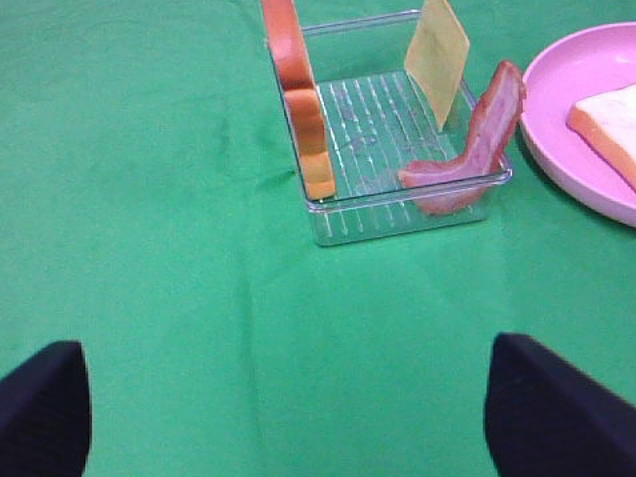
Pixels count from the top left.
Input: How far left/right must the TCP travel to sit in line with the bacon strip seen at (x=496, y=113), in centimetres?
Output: Right by 14.1 cm.
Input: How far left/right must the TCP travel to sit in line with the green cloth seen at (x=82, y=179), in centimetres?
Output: Left by 15.1 cm.
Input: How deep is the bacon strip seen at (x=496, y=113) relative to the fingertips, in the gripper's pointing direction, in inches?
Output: About 12.5 in.
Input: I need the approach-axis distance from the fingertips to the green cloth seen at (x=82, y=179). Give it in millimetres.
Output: About 382 mm.
